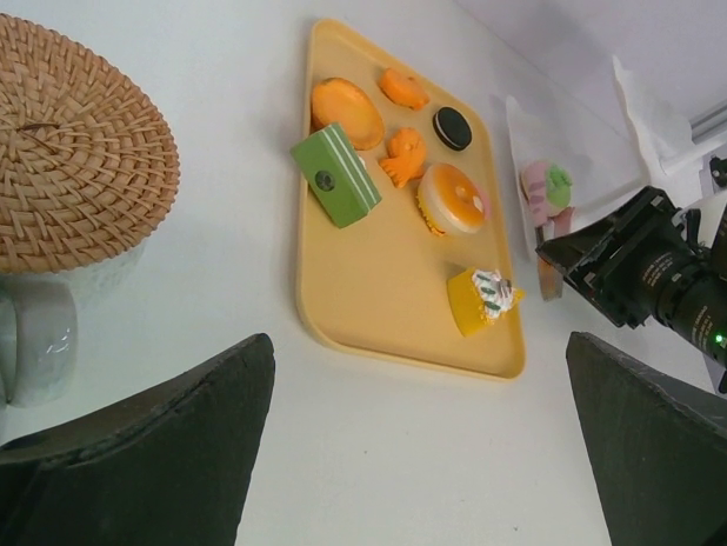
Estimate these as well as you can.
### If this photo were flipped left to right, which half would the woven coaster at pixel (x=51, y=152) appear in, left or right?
Right

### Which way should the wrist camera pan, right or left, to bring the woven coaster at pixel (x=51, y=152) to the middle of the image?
Left

